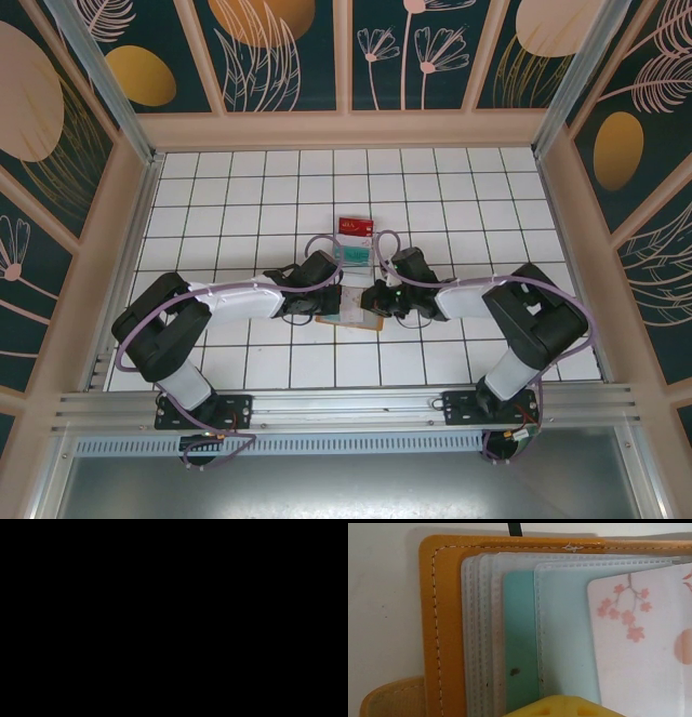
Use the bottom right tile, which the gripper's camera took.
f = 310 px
Query: how far forward must the claw go to be level with the turquoise card @ 520,636
Use m.
Result: 0.006 metres.
Query: How far forward, along the gripper's axis, is the white card @ 662,645 from the tips of the jaws in m?
Result: 0.017 metres.
Query: How far are the fingers' ends from the card holder @ 441,645 in m?
Result: 0.041 metres.
Query: Must the end effector translate rightward to align with the white card @ 662,645? True or false?
Result: True.
Query: what's the side-to-side gap from the fingers to the turquoise card @ 520,636
Use m.
Result: Left 0.013 metres.
